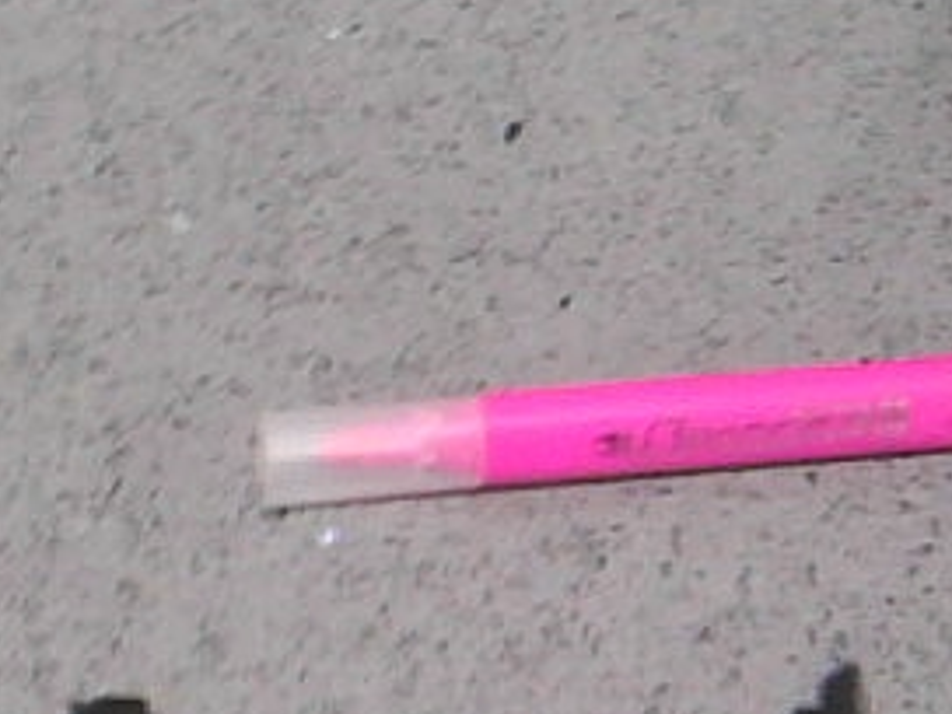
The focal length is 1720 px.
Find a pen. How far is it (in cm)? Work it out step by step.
Pixel: (551, 435)
Endpoints: (640, 378), (649, 475)
Size in the image = √((649 − 640)² + (475 − 378)²) = 97 px
Real size ≈ 1.6 cm
Distance from the camera = focal length × real size / size in the image = 1720 × 1.6 / 97 = 28.4 cm
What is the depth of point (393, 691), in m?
0.257
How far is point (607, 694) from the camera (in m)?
0.262
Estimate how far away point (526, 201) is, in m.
0.323
